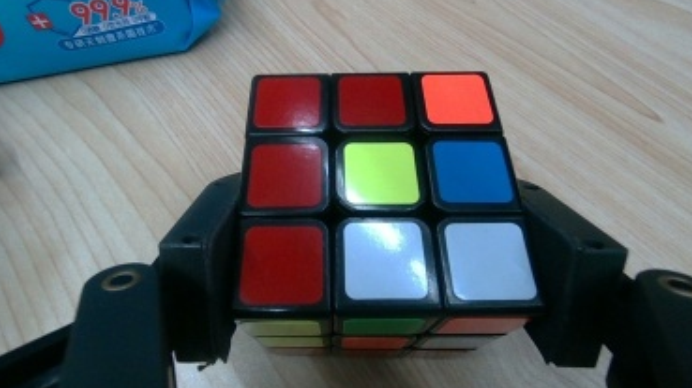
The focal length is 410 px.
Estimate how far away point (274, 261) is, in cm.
6.6
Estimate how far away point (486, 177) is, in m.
0.071
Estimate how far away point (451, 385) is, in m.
0.113
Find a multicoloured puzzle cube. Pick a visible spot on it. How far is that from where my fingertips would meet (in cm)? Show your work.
Where the fingertips would meet: pixel (361, 209), depth ≈ 11.2 cm
Multicoloured puzzle cube: pixel (387, 253), depth ≈ 6.5 cm
Forward = object depth − fingertip depth = 6.5 − 11.2 = -4.7 cm
Right of the fingertips ≈ 0.0 cm
Down from the fingertips ≈ 0.5 cm
Distance = √(forward² + right² + down²) = √((-4.7)² + 0.0² + 0.5²) = 4.7 cm
